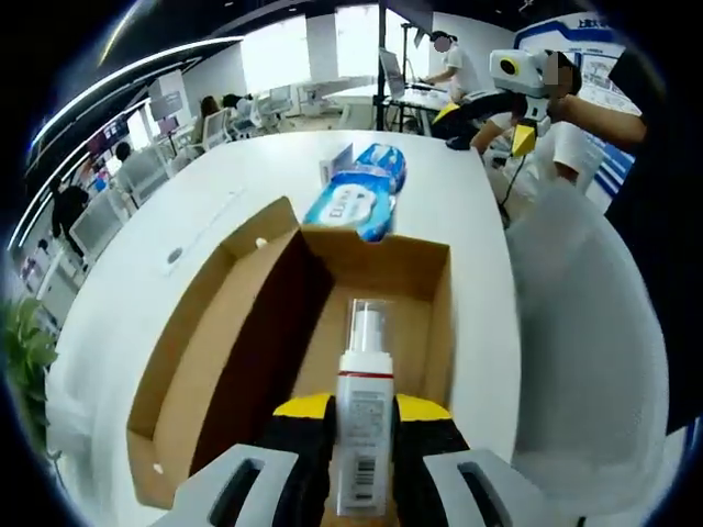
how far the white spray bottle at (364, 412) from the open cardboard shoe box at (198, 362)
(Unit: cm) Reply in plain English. approx 17.9 centimeters
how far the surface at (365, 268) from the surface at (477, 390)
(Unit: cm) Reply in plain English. approx 18.4 centimeters
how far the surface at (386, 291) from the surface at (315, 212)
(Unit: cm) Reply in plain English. approx 16.1 centimeters
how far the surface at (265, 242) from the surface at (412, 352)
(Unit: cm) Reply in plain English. approx 21.9 centimeters
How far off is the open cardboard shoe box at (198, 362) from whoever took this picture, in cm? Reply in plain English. 17.5 centimeters or so.
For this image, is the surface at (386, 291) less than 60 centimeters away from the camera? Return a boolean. True
